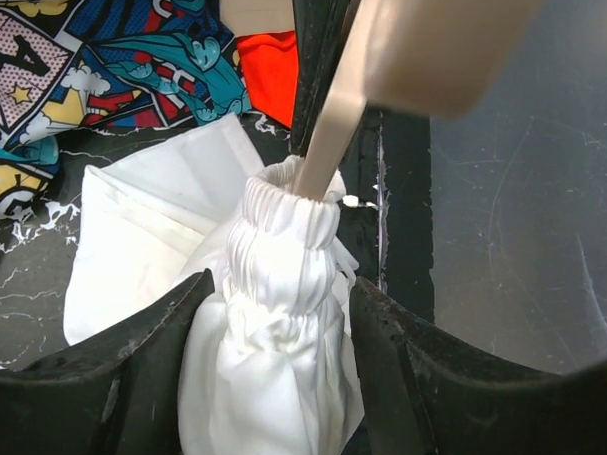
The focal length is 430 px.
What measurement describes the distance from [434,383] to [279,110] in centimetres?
40.6

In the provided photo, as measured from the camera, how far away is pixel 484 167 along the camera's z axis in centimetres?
47.2

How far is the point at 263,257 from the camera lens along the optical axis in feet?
0.334

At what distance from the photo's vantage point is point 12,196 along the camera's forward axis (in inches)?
14.42

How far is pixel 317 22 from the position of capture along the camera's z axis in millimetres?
110

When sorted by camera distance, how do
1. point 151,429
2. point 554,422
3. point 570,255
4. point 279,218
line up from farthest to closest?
point 570,255 → point 279,218 → point 151,429 → point 554,422

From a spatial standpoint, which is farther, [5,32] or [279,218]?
[5,32]

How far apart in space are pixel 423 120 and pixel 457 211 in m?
0.105

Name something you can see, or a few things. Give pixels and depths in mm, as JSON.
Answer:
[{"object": "shorts", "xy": [285, 237], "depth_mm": 103}]

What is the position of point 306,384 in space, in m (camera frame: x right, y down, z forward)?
(0.001, 0.035, 0.097)

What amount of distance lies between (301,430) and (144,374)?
3.7cm

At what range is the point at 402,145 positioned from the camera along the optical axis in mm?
463

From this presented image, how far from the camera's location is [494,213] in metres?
0.461

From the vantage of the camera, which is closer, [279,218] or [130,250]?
[279,218]

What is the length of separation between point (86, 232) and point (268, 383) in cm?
36.2

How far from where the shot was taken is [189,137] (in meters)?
0.430

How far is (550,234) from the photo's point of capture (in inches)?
18.32

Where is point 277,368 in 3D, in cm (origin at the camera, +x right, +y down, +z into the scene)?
(-0.6, 3.1, 9.4)
